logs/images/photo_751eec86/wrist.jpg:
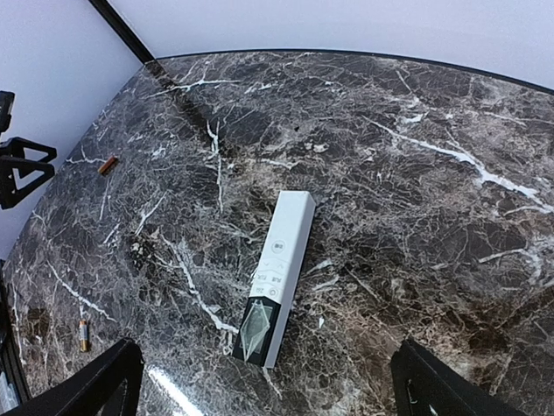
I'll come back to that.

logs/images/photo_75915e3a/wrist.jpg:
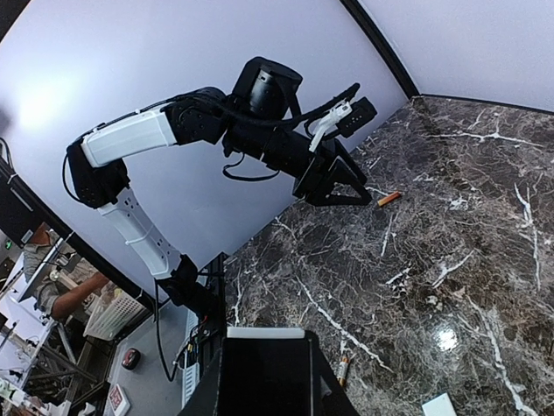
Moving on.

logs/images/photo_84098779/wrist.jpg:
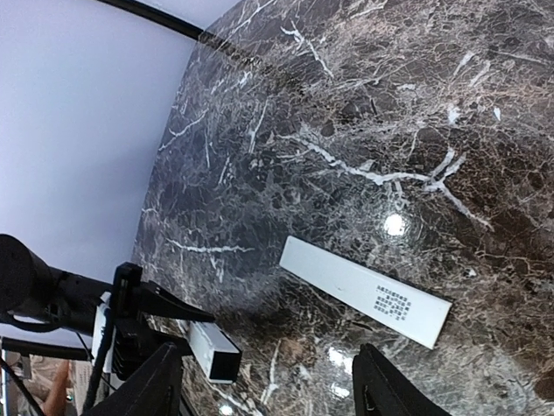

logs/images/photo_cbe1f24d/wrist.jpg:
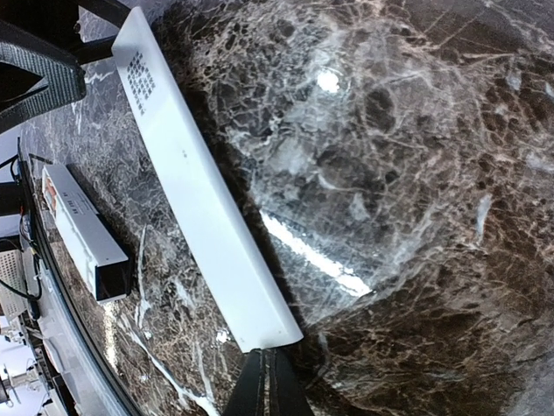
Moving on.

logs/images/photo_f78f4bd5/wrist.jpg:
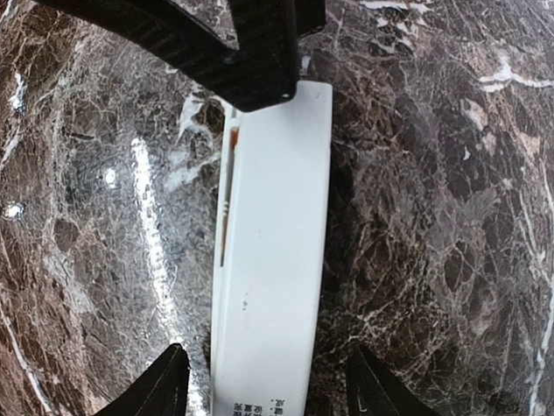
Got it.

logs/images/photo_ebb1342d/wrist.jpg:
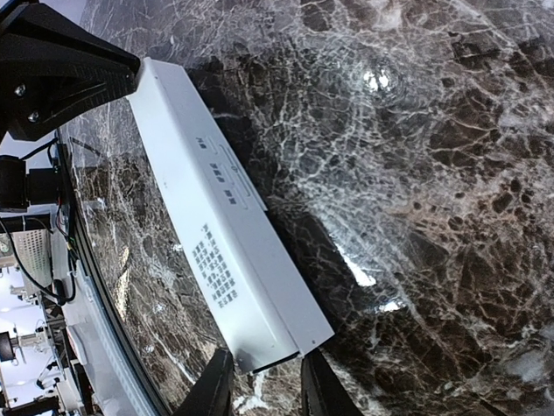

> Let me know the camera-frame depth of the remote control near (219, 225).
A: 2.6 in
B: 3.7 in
B
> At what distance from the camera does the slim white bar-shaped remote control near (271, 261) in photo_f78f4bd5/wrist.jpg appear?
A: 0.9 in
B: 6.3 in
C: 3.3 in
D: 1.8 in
C
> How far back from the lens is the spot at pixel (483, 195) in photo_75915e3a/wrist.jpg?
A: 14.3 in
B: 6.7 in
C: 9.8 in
A
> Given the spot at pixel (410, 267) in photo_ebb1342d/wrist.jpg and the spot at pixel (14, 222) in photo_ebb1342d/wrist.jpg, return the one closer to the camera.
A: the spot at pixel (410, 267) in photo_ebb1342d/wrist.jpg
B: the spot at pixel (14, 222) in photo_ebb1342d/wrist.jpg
A
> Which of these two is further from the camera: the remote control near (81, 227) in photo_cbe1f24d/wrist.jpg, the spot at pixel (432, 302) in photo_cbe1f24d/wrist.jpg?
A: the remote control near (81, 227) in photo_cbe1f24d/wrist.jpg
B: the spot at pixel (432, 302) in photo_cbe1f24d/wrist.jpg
A
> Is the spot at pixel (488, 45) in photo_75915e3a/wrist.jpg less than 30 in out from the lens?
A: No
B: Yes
B
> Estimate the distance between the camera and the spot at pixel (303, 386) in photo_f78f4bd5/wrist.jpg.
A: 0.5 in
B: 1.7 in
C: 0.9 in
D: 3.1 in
D
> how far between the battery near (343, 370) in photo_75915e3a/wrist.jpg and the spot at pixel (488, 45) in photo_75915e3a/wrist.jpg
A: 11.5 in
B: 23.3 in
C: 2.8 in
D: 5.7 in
B
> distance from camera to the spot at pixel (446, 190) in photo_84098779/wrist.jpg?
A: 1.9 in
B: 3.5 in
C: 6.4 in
C
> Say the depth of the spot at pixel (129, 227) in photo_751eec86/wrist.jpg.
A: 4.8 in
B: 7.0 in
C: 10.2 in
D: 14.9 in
D
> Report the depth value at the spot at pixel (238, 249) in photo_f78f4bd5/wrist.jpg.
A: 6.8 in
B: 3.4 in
B
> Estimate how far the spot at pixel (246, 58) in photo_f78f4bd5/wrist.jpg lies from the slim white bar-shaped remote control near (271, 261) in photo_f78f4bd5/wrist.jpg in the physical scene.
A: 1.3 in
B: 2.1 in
B
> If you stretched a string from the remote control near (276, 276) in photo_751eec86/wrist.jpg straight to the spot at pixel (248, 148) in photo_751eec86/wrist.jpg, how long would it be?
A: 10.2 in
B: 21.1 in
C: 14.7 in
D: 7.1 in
D
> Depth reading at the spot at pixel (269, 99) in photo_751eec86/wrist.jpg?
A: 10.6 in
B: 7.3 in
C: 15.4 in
C
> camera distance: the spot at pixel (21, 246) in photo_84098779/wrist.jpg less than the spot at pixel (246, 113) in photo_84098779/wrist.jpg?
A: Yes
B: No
A
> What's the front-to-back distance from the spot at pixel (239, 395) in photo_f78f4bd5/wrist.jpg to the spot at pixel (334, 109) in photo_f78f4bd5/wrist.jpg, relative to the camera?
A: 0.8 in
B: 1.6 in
B
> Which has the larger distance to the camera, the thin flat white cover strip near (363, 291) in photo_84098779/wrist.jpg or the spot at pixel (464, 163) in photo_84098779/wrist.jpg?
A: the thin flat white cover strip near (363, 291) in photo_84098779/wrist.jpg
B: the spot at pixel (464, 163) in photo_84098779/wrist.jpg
A
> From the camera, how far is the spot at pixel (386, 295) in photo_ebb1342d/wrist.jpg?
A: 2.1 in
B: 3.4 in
B
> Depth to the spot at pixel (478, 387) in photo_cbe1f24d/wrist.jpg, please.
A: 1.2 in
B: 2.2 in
B
